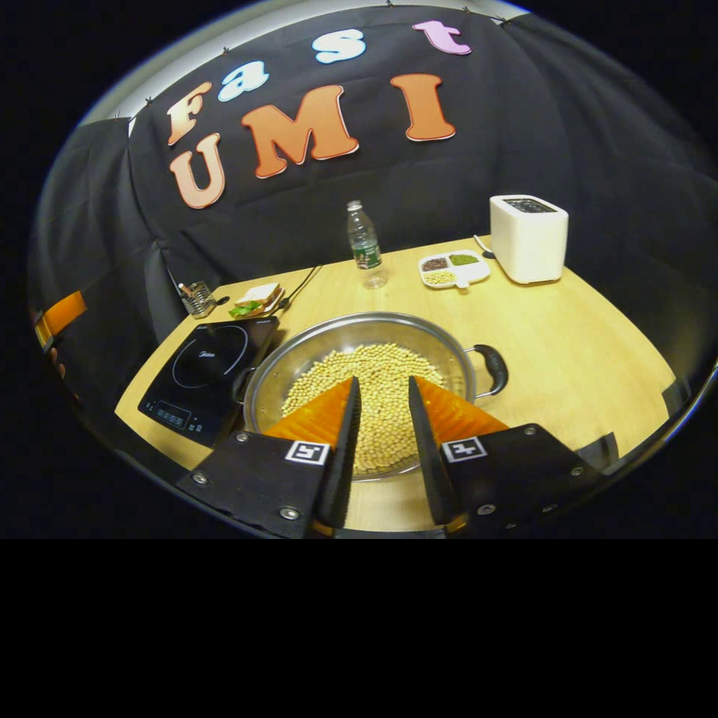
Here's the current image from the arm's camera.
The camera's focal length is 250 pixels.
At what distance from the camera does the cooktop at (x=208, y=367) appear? Maybe 13 inches.
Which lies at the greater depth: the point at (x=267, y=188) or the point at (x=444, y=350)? The point at (x=267, y=188).
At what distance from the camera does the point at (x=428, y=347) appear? Estimated at 11 inches.
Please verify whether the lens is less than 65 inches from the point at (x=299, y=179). Yes.
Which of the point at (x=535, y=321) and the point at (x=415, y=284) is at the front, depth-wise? Should be the point at (x=535, y=321).
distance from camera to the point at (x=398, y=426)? The point at (x=398, y=426) sits about 8 inches away.
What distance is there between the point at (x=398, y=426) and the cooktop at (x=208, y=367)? Close to 13 inches.
